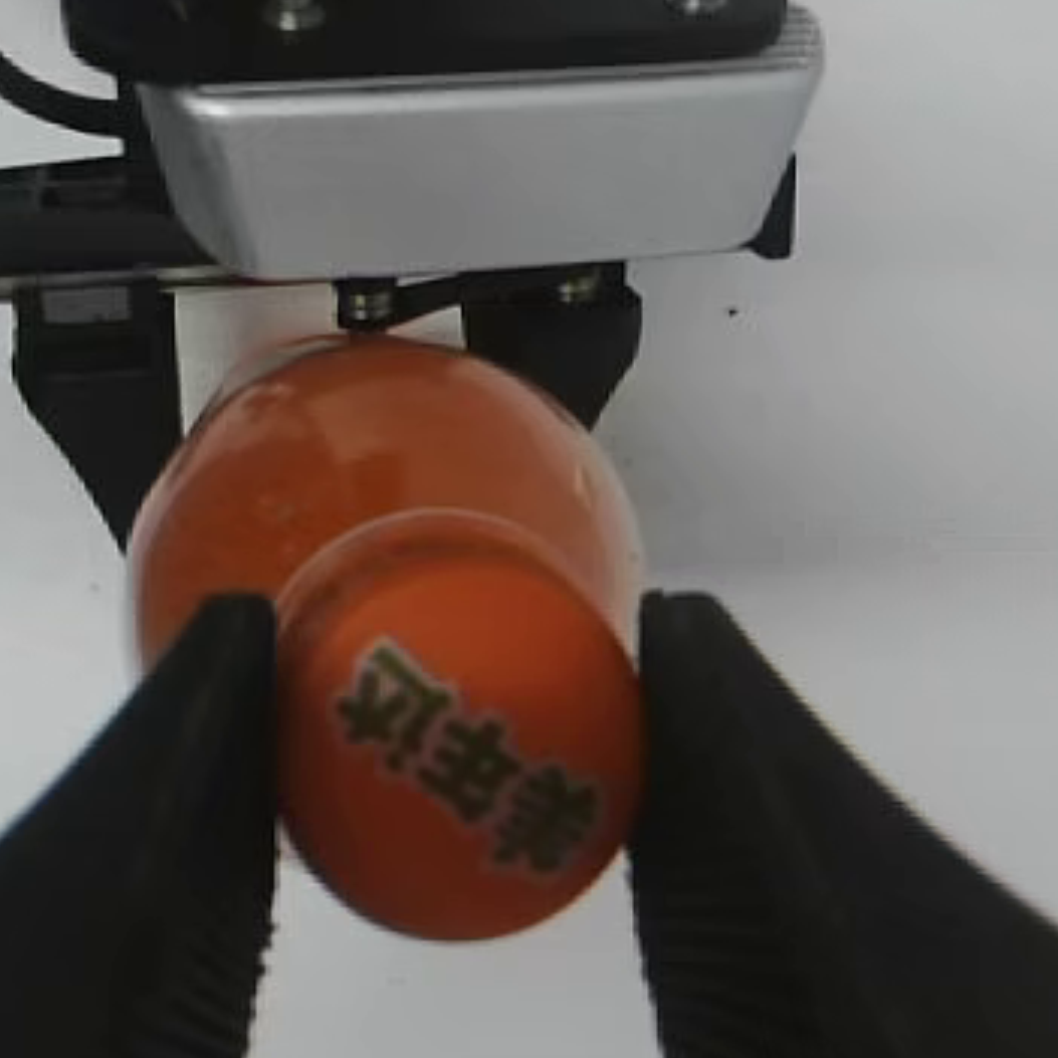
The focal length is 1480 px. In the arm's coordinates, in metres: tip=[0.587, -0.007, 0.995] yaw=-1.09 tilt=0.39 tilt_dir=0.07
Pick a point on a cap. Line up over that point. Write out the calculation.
Cap: at (456, 767)
Where the gripper would land: (462, 713)
Offset right in the picture ≈ -0.003 m
Offset up in the picture ≈ -0.001 m
Picture right, in the arm's axes = (cos(yaw), sin(yaw)) = (cos(-1.09), sin(-1.09)) = (0.462, -0.887)
Picture up, in the arm's axes = (-sin(yaw), cos(yaw)) = (0.887, 0.462)
Move = offset right × picture right + offset up × picture up = -0.003 × (0.462, -0.887) + (-0.001) × (0.887, 0.462) = (-0.002, 0.002) m
New position = tip + move = (0.587, -0.007) + (-0.002, 0.002) = (0.585, -0.005) m
Distance to move = √((-0.002)² + 0.002²) = 0.003 m
Lined up before the move (within 0.02 m)? 0.003 < 0.02, so yes
